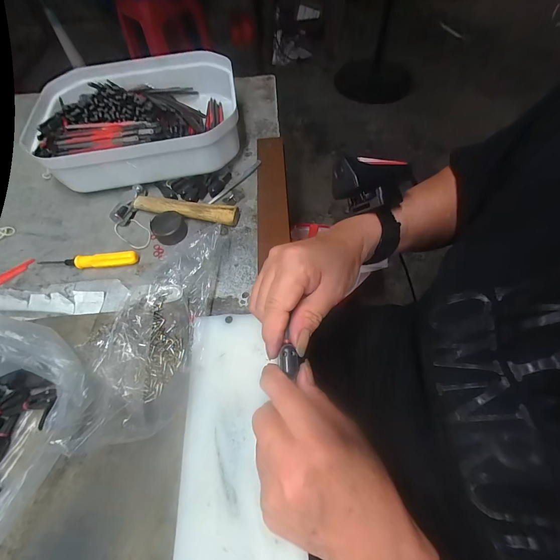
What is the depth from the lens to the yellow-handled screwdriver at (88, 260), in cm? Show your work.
Edges: (38, 264), (138, 254)
Actual span across the line of sight ≈ 11.7 cm
Span in pixels = √((138 − 38)² + (264 − 254)²) = 100 px
Focal length ≈ 290 px
Depth = focal length × actual span / span in pixels = 290 × 11.7 / 100 = 33.9 cm
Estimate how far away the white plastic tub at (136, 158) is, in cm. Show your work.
Edges: (19, 140), (237, 106)
Actual span across the line of sight ≈ 32.2 cm
Span in pixels = √((237 − 19)² + (140 − 106)²) = 221 px
Depth = focal length × actual span / span in pixels = 290 × 32.2 / 221 = 42.3 cm
